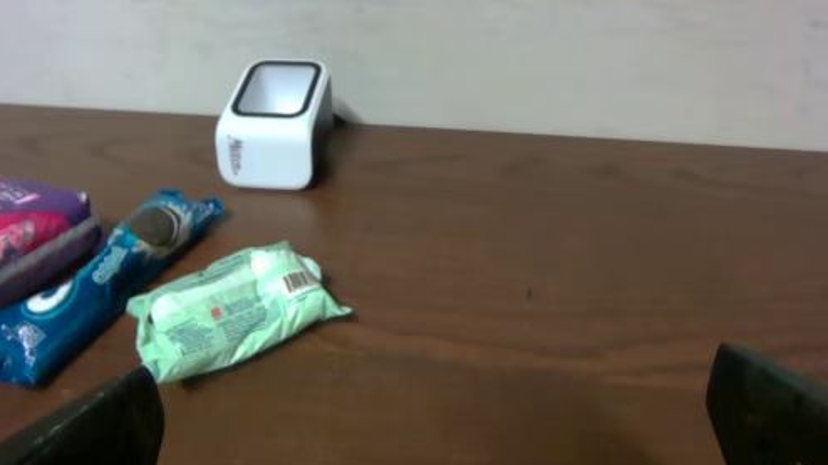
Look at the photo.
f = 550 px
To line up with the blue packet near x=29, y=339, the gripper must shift left.
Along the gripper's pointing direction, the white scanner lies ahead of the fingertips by 39cm.
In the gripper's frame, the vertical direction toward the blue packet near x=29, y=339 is down.
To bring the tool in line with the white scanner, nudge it left.
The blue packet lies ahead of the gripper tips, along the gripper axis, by 17cm.
